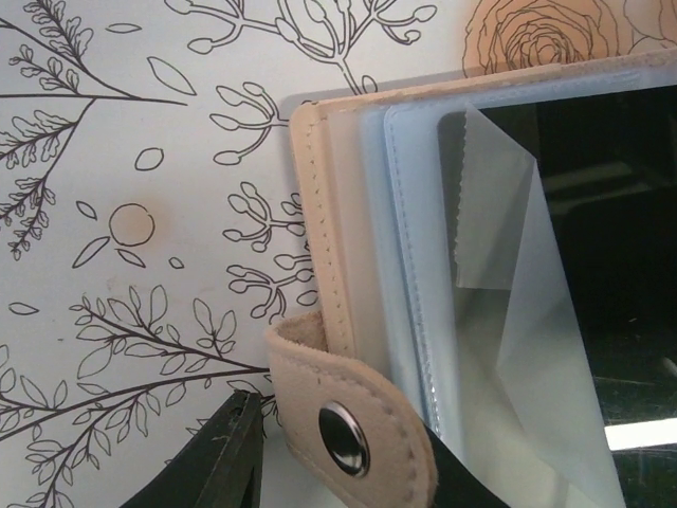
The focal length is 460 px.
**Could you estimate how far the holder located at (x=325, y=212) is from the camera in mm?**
91

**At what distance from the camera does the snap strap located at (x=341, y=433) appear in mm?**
81

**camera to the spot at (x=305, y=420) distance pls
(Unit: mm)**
88

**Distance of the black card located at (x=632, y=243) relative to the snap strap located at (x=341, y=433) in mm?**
67

